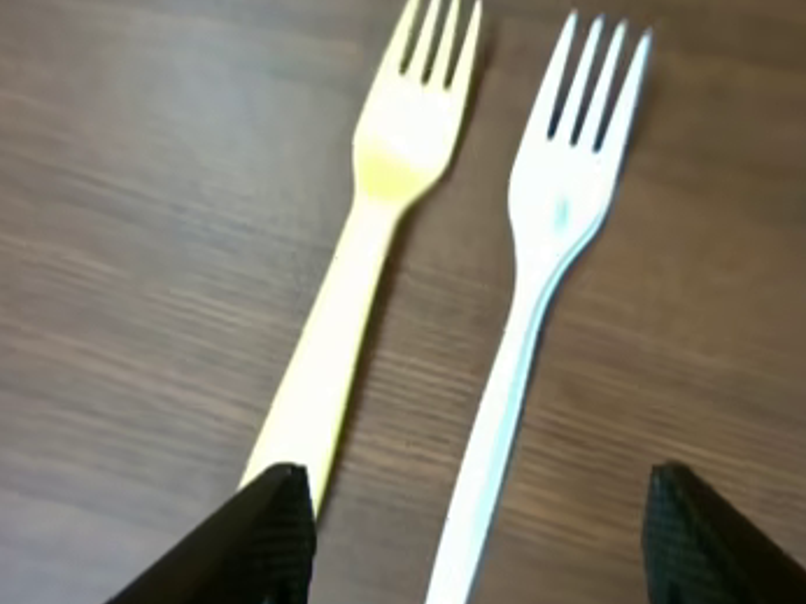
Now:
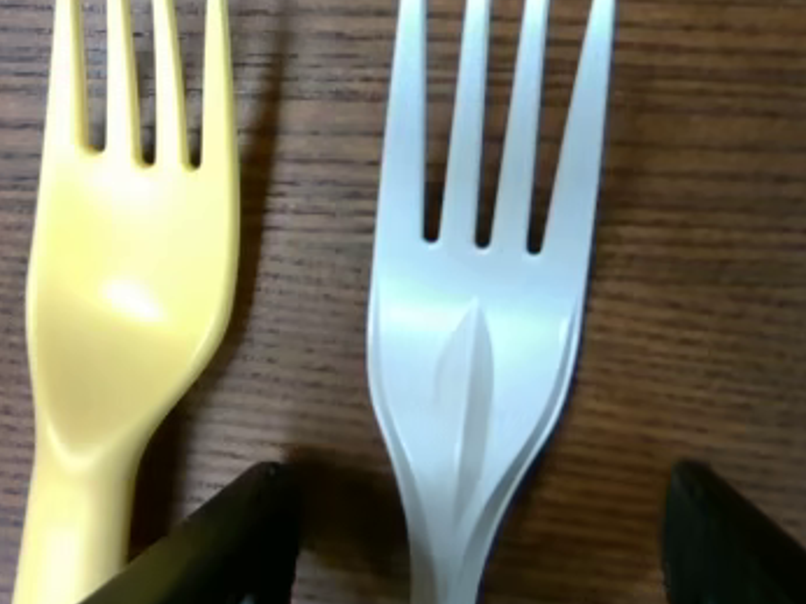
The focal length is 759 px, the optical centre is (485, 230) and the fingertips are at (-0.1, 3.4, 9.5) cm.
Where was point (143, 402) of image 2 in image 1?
[406, 192]
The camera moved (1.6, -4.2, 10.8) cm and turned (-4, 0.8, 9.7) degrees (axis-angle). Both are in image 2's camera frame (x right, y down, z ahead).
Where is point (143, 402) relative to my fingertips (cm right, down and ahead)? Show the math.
In image 1: (406, 192)
Lens distortion: small
Without the rotation = (406, 192) rotated by (4, -0.8, -9.7) degrees = (385, 154)
Disparity in y = 154 - 402 = -248 px
Pixels from centre = 154 - 230 = -76 px
Depth = (focal length * move down - pixels from centre * move ahead) / disparity = (759 * (-4.2) - (-76) * 10.8) / (-248) = (-3187.8 - (-820.8)) / (-248) = -2367 / (-248) = 9.5 cm
Right of the camera = (x - centre x) * depth / focal length = (143 - 485) * 9.5 / 759 = -4.3 cm
Down from the camera = (y - centre y) * depth / focal length = (402 - 230) * 9.5 / 759 = 2.2 cm
From the fingertips = (right, down, depth) - fingertips = (-4.3, 2.2, 9.5) - (-0.1, 3.4, 9.5) = (-4.2, -1.2, 0.0) cm
Between the fingers? maybe
